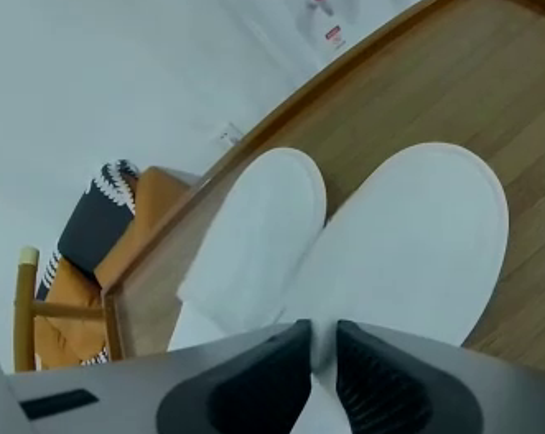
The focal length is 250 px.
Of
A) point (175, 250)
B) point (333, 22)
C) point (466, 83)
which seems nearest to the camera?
point (466, 83)

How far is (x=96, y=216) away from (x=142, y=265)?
663mm

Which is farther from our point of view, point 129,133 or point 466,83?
point 129,133

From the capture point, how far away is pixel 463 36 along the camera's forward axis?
0.460 feet

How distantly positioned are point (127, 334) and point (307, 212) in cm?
30.6

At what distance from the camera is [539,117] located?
0.10 meters

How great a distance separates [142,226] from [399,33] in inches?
27.72

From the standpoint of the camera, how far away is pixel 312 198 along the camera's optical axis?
0.578 feet

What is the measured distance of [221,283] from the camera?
0.20 meters

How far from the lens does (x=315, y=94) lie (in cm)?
21.1

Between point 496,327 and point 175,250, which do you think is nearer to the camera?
point 496,327

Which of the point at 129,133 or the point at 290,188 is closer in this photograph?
the point at 290,188

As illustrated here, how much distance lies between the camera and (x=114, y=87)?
59.5 cm

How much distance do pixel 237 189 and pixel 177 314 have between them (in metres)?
0.15

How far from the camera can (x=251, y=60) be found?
2.094 feet

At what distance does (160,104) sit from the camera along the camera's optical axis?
674mm

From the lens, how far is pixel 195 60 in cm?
60.1

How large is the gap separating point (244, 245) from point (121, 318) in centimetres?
26.6

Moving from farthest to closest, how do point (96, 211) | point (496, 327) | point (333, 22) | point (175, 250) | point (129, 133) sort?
1. point (96, 211)
2. point (129, 133)
3. point (333, 22)
4. point (175, 250)
5. point (496, 327)

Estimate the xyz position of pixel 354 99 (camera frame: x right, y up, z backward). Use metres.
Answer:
(0.068, 0.101, -0.190)

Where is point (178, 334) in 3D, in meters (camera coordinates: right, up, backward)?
(-0.095, -0.115, -0.236)

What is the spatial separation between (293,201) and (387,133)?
87 millimetres

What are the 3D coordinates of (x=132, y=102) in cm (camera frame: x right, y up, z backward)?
(-40.7, 31.3, -64.4)
